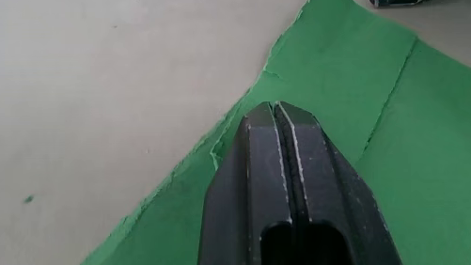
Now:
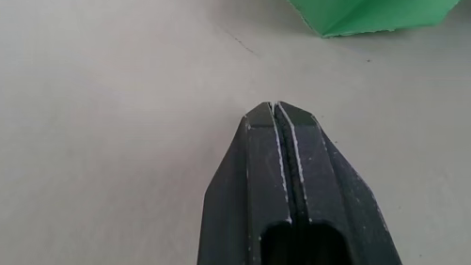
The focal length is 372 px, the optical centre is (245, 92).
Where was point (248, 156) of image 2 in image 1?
on the gripper
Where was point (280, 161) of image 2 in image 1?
on the gripper
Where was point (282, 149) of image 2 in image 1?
on the gripper
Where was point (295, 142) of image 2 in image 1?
on the gripper
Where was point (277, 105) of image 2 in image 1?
on the gripper
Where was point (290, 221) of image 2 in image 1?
on the gripper
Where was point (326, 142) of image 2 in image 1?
on the gripper
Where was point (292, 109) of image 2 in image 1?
on the gripper
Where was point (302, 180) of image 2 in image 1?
on the gripper
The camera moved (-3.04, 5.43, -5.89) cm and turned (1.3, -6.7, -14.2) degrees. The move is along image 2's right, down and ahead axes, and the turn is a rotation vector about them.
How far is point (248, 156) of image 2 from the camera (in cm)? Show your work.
Same point in image 1: it moves with the camera, so can't triangulate
Depth by eye ≈ 6.8 cm
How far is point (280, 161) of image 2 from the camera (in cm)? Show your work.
Same point in image 1: it moves with the camera, so can't triangulate
Depth by eye ≈ 6.7 cm
